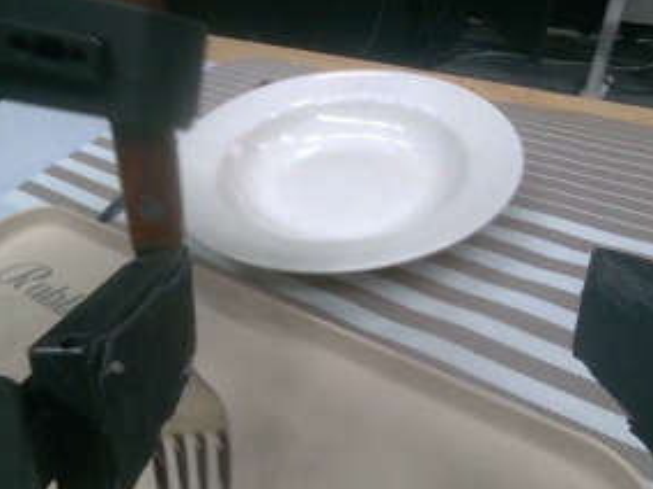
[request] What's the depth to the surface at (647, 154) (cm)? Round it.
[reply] 33
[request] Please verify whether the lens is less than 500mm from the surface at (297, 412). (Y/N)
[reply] Y
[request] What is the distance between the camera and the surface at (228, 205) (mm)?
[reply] 294
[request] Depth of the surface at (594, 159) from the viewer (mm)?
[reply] 330
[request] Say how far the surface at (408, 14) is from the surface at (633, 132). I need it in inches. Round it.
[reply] 54
